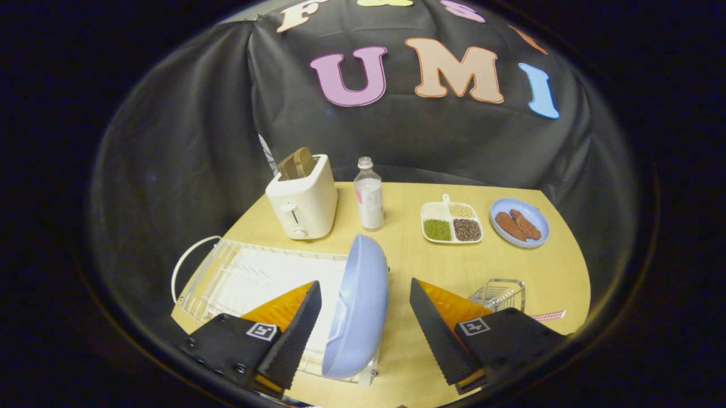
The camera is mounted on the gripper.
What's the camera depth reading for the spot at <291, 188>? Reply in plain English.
The spot at <291, 188> appears at a camera distance of 37.9 centimeters.
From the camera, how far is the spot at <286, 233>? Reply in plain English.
In this image, the depth of the spot at <286, 233> is roughly 45.7 centimeters.
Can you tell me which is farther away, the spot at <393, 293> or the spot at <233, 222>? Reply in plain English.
Comparing how far the spot at <393, 293> and the spot at <233, 222> are from the camera, the farther is the spot at <233, 222>.
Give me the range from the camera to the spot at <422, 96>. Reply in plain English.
The depth at the spot at <422, 96> is 51.7 centimeters.
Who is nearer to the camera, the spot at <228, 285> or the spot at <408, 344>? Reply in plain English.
Of the spot at <228, 285> and the spot at <408, 344>, the lower depth value goes to the spot at <408, 344>.
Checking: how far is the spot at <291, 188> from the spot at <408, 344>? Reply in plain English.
The spot at <291, 188> and the spot at <408, 344> are 41.8 centimeters apart.
